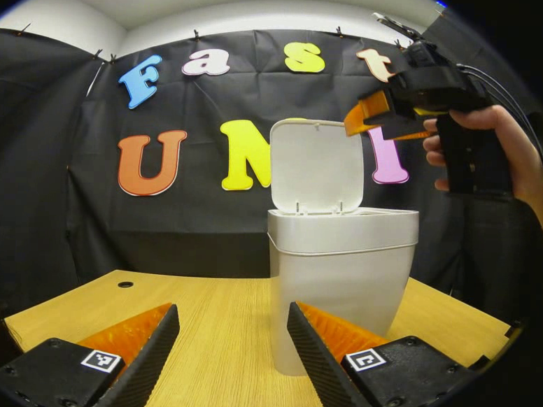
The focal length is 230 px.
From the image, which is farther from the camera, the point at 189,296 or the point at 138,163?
the point at 138,163

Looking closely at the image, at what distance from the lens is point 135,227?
668 mm

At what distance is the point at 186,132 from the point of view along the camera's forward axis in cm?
72.8

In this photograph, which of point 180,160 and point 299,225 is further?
point 180,160

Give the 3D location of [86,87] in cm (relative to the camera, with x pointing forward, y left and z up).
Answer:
(60.2, 78.6, 62.8)

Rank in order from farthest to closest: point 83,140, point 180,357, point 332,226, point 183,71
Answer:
1. point 183,71
2. point 83,140
3. point 180,357
4. point 332,226

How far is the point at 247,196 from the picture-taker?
0.705m

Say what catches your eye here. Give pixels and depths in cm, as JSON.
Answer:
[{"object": "garbage bin", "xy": [341, 288], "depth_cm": 22.4}, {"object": "desk", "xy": [211, 370], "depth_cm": 24.1}]

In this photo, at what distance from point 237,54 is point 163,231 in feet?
2.883

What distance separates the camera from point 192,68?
0.743 m

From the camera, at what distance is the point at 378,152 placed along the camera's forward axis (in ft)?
2.386

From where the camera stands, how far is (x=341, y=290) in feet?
0.735

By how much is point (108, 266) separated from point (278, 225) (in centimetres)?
79.2

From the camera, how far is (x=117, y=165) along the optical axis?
0.688 m

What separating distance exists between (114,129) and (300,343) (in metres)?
0.981

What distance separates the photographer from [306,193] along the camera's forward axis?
1.317 ft

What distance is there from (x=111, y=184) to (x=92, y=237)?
25.1 centimetres

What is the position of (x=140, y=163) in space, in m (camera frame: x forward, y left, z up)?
(0.696, 0.467, 0.171)
